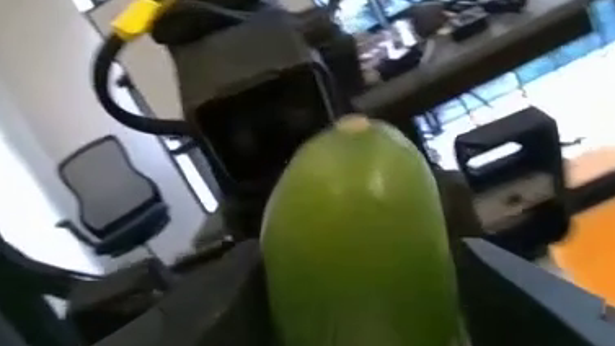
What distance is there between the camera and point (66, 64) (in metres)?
3.488

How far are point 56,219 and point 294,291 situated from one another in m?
3.763

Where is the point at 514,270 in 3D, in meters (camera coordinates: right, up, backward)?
(0.034, -0.016, -0.087)

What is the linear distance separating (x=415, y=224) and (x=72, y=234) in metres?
3.810

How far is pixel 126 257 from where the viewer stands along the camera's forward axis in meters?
3.401

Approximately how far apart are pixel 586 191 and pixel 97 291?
50.4 cm

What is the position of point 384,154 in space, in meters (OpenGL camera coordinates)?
(0.013, 0.003, -0.090)

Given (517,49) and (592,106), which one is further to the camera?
(592,106)

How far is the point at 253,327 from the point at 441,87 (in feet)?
2.457

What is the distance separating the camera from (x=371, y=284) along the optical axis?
0.283 feet

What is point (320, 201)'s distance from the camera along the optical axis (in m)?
0.087

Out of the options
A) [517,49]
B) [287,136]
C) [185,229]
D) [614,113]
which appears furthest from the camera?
[185,229]

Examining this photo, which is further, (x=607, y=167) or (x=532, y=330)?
(x=607, y=167)

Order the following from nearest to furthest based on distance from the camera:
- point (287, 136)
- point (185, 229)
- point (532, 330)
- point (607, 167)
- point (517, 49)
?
point (532, 330) < point (287, 136) < point (607, 167) < point (517, 49) < point (185, 229)

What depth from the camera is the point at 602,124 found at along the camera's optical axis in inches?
98.01

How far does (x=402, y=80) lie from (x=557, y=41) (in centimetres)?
23.6

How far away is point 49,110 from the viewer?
353.3 cm

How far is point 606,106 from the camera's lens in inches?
103.24

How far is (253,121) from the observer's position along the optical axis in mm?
182

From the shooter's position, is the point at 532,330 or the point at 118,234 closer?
the point at 532,330

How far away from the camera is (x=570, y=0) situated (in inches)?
29.79

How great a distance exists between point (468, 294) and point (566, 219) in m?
0.118

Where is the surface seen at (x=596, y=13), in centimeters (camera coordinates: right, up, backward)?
(43.0, 23.7, -77.1)
